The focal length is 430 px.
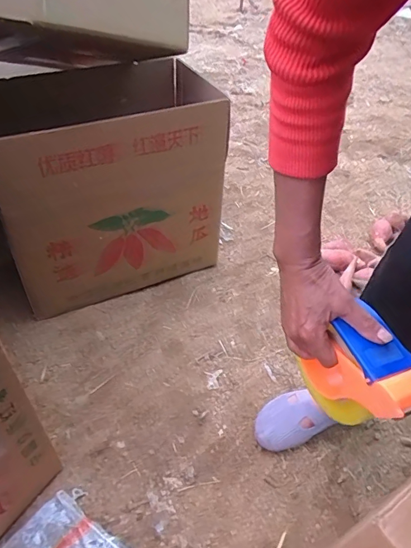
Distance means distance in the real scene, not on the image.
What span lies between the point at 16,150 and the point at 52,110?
424 millimetres

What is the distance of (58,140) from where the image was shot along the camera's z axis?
745mm

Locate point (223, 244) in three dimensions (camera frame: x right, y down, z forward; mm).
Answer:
(51, -85, 1233)

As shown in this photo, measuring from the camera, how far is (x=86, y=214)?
87.5 cm

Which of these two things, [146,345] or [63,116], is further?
[63,116]

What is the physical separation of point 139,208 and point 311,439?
0.59 meters

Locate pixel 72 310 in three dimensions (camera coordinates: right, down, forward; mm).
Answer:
(-324, 89, 1038)

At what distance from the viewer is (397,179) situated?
157.2cm

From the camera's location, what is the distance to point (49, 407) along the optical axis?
855mm

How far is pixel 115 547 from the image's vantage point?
2.213ft

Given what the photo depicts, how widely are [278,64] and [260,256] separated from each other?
2.920 feet

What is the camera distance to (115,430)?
825 millimetres

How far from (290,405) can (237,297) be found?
1.090ft

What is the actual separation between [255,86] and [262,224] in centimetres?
136.0

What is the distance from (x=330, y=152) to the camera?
40.3 cm

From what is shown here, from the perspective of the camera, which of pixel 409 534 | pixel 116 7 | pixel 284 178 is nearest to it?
pixel 409 534

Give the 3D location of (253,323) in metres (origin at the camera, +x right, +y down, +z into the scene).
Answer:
(0.118, 0.121, 1.038)

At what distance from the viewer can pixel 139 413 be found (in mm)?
847

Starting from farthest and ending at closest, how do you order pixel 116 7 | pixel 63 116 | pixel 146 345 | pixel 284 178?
pixel 63 116 > pixel 146 345 > pixel 116 7 > pixel 284 178

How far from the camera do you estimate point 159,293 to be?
3.652 feet

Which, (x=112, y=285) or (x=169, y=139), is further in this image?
(x=112, y=285)

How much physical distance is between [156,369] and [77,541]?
34.3 centimetres
